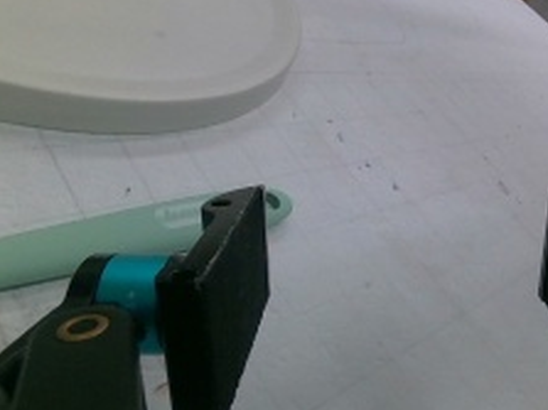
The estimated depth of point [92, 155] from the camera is 15.8 centimeters.
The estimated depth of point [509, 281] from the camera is 19.9 centimeters.
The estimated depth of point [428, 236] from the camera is 19.7 centimeters.
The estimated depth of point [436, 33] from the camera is 36.0 centimeters.
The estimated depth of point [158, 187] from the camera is 16.0 centimeters.
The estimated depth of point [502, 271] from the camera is 20.1 centimeters.
